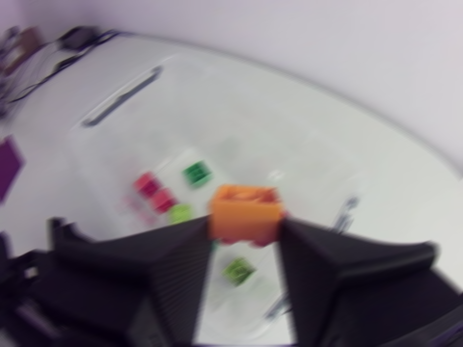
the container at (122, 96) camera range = 0.23 m
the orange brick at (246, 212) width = 0.03 m
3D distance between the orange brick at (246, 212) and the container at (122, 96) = 0.23 m
